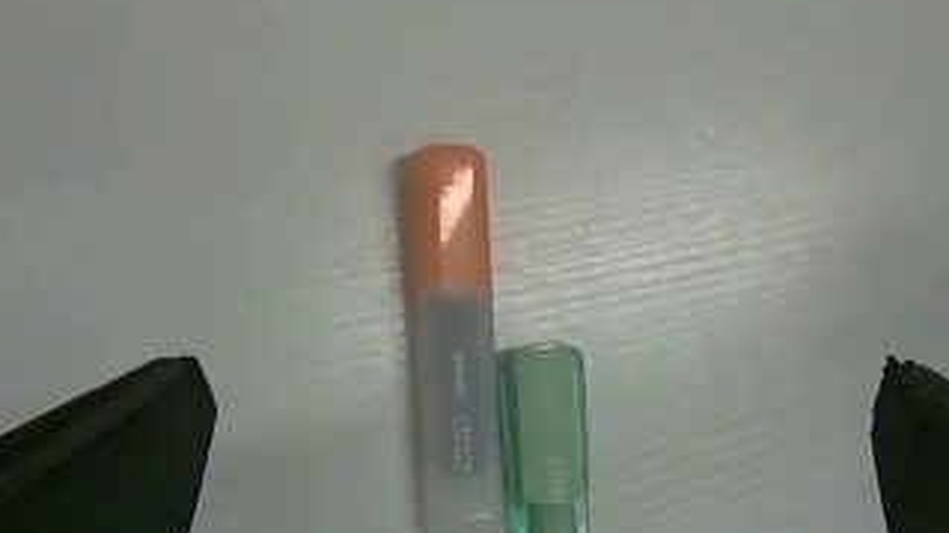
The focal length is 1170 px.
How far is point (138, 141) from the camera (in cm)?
34.0
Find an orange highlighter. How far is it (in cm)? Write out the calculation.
Position in the image: (441, 180)
Endpoints: (410, 341), (493, 337)
Apparent span = √((493 - 410)² + (341 - 337)²) = 83 px
Actual span ≈ 2.5 cm
Distance = focal length · actual span / apparent span = 1170 · 2.5 / 83 = 35.2 cm
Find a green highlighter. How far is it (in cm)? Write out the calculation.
Position in the image: (542, 376)
Endpoints: (503, 483), (587, 480)
Apparent span = √((587 - 503)² + (483 - 480)²) = 84 px
Actual span ≈ 2.6 cm
Distance = focal length · actual span / apparent span = 1170 · 2.6 / 84 = 36.2 cm
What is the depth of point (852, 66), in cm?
41.5
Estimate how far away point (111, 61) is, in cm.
34.0
